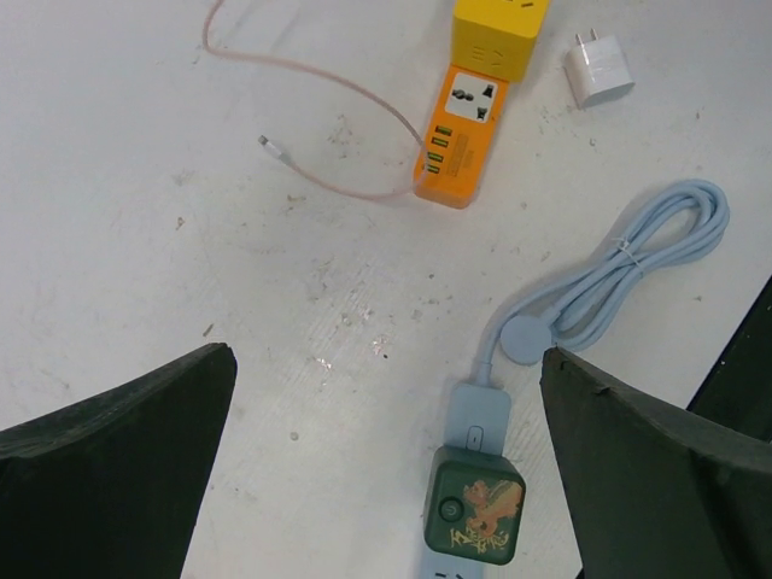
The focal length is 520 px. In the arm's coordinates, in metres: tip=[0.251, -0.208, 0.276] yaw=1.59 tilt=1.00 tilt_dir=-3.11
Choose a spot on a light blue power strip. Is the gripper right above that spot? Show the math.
Light blue power strip: at (479, 404)
Going straight down, the gripper lands at: (406, 356)
Error right in the image: about 0.053 m
Error up in the image: about -0.035 m
Image right, in the arm's axes = (cos(yaw), sin(yaw)) = (cos(1.59), sin(1.59)) = (-0.019, 1.000)
Image up, in the arm's axes = (-sin(yaw), cos(yaw)) = (-1.000, -0.019)
Move = error right * image right + error up * image up = 0.053 * (-0.019, 1.000) + (-0.035) * (-1.000, -0.019) = (0.034, 0.054) m
Target = tip + move = (0.251, -0.208) + (0.034, 0.054) = (0.285, -0.154) m
Length of the move = sqrt(0.034^2 + 0.054^2) = 0.064 m
Lined up (within 0.02 m)? 0.064 >= 0.02, so no
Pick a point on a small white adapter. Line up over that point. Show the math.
Small white adapter: at (596, 69)
Going straight down, the gripper lands at: (406, 356)
Error right in the image: about 0.147 m
Error up in the image: about 0.222 m
Image right, in the arm's axes = (cos(yaw), sin(yaw)) = (cos(1.59), sin(1.59)) = (-0.019, 1.000)
Image up, in the arm's axes = (-sin(yaw), cos(yaw)) = (-1.000, -0.019)
Move = error right * image right + error up * image up = 0.147 * (-0.019, 1.000) + 0.222 * (-1.000, -0.019) = (-0.225, 0.143) m
Target = tip + move = (0.251, -0.208) + (-0.225, 0.143) = (0.026, -0.065) m
Length of the move = sqrt((-0.225)^2 + 0.143^2) = 0.267 m
Lined up to begin with (within 0.02 m)? 0.267 >= 0.02, so no
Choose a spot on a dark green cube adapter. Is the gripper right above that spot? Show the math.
Dark green cube adapter: at (475, 487)
Going straight down, the gripper lands at: (406, 356)
Error right in the image: about 0.044 m
Error up in the image: about -0.080 m
Image right, in the arm's axes = (cos(yaw), sin(yaw)) = (cos(1.59), sin(1.59)) = (-0.019, 1.000)
Image up, in the arm's axes = (-sin(yaw), cos(yaw)) = (-1.000, -0.019)
Move = error right * image right + error up * image up = 0.044 * (-0.019, 1.000) + (-0.080) * (-1.000, -0.019) = (0.079, 0.046) m
Target = tip + move = (0.251, -0.208) + (0.079, 0.046) = (0.330, -0.162) m
Length of the move = sqrt(0.079^2 + 0.046^2) = 0.091 m
Lined up (within 0.02 m)? 0.091 >= 0.02, so no
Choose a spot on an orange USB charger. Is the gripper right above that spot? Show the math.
Orange USB charger: at (468, 107)
Going straight down, the gripper lands at: (406, 356)
Error right in the image: about 0.048 m
Error up in the image: about 0.190 m
Image right, in the arm's axes = (cos(yaw), sin(yaw)) = (cos(1.59), sin(1.59)) = (-0.019, 1.000)
Image up, in the arm's axes = (-sin(yaw), cos(yaw)) = (-1.000, -0.019)
Move = error right * image right + error up * image up = 0.048 * (-0.019, 1.000) + 0.190 * (-1.000, -0.019) = (-0.191, 0.044) m
Target = tip + move = (0.251, -0.208) + (-0.191, 0.044) = (0.060, -0.164) m
Length of the move = sqrt((-0.191)^2 + 0.044^2) = 0.196 m
Lined up (within 0.02 m)? 0.196 >= 0.02, so no
